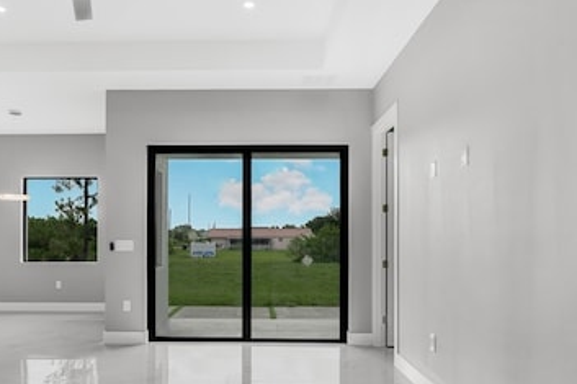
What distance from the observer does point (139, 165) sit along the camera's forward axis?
5.63 m

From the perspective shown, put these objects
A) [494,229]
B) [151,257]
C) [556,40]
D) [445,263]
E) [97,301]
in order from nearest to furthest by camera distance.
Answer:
[556,40]
[494,229]
[445,263]
[151,257]
[97,301]

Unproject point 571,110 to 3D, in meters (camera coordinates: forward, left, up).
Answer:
(2.25, -1.12, 0.32)

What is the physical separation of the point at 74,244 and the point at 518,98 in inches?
282

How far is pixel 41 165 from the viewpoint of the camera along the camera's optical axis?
26.5ft

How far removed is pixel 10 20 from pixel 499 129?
157 inches

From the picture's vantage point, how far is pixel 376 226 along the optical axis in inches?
223

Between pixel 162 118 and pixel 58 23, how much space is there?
1.42 metres

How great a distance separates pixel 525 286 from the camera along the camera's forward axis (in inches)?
100.0

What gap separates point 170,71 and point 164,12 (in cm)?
76

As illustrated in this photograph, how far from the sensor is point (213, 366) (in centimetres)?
455

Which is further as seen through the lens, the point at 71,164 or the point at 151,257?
the point at 71,164

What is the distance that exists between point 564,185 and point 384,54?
9.22ft

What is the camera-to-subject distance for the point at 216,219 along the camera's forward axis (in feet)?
19.0

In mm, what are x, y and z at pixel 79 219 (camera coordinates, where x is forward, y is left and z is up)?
(8184, 3321, -444)

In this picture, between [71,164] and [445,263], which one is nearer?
[445,263]

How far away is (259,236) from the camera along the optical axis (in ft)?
19.0

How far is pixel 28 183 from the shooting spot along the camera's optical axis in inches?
321

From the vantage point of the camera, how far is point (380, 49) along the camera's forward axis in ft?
15.4

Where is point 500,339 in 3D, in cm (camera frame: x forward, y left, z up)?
(276, -109, -76)

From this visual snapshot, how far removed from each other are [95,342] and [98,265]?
2602 millimetres

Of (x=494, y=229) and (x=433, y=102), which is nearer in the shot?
(x=494, y=229)

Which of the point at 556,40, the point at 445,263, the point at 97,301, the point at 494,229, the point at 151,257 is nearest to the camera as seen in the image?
the point at 556,40
